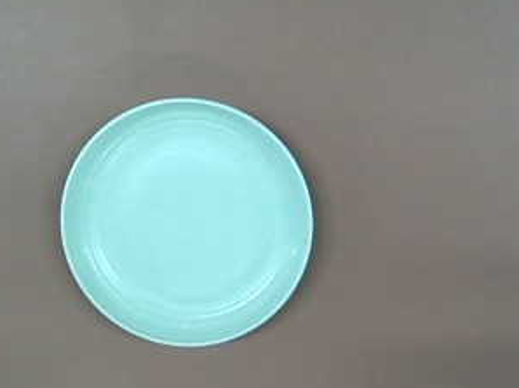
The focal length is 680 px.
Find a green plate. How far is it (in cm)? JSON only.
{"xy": [187, 221], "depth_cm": 55.0}
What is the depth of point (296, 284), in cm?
53.8
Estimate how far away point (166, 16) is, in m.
0.524
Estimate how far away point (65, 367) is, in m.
0.580
